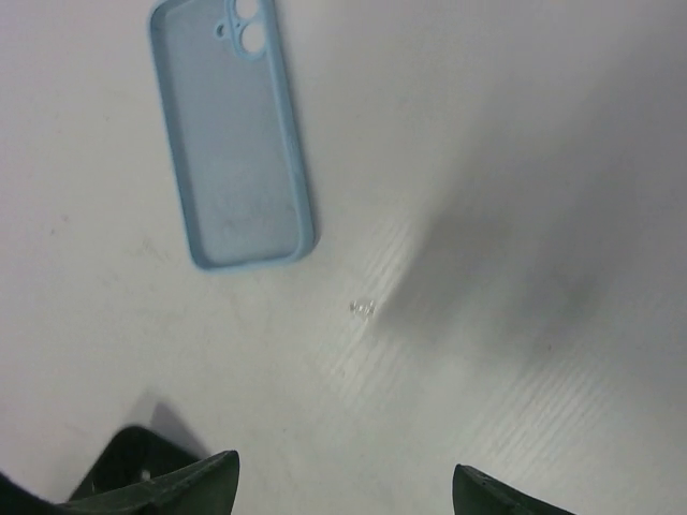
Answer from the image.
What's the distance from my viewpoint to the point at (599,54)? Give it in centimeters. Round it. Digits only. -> 14
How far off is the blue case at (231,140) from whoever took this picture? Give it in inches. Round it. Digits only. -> 8
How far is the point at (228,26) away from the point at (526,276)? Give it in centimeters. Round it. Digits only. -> 17
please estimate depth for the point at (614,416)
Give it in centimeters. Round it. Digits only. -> 19
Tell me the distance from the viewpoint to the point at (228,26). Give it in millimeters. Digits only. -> 179
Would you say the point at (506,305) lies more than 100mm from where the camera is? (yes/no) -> Yes.
